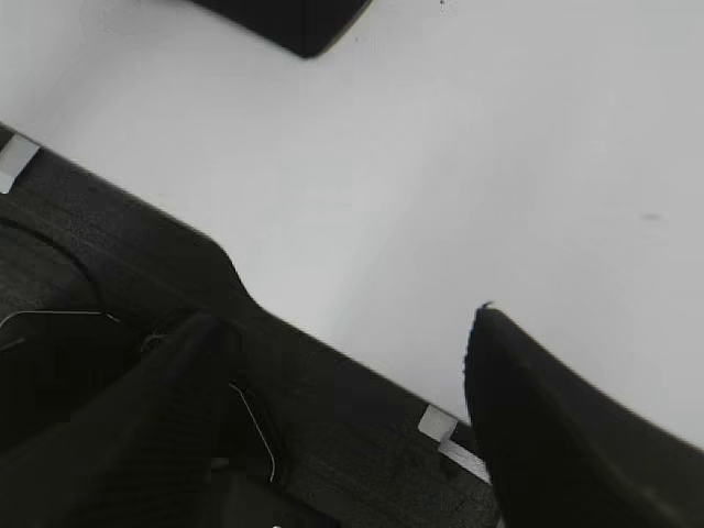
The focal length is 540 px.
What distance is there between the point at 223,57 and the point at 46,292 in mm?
944

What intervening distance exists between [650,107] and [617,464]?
38.6 centimetres

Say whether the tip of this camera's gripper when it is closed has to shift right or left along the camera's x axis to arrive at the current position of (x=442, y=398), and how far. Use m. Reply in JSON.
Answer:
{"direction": "right", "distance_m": 0.055}

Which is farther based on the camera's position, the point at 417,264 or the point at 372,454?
the point at 372,454

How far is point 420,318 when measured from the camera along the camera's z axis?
34.5 cm

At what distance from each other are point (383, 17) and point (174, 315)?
879 millimetres

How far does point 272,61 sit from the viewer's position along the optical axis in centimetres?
38.7

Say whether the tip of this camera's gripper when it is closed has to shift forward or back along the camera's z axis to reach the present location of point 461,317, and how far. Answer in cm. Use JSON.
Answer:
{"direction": "forward", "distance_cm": 22.4}

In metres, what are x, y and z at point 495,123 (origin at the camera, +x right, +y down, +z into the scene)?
(0.099, -0.084, 0.379)

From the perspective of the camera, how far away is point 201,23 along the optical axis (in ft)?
1.288

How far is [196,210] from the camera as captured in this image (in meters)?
0.359

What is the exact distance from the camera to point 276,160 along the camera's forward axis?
1.210ft

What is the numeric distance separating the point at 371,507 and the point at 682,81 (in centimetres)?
93.2

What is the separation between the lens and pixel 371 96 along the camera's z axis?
0.382 meters

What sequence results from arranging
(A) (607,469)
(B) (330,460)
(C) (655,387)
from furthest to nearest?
(B) (330,460), (C) (655,387), (A) (607,469)

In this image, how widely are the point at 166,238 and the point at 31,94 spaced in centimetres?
80.3

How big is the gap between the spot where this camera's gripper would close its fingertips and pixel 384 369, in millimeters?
222

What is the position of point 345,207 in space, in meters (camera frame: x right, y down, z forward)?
(-0.006, -0.025, 0.362)

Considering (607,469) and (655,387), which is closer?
(607,469)

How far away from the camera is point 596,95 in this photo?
387 mm

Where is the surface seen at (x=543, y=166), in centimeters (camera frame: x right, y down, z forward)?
(13.0, -5.3, 37.2)

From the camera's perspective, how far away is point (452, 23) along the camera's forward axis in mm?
398

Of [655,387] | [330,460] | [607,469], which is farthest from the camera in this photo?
[330,460]

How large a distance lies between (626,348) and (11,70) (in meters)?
0.453

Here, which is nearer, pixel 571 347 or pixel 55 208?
pixel 571 347

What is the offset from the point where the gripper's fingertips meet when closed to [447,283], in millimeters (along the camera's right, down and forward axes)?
(61, 0, 230)

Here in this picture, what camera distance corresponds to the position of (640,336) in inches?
13.62
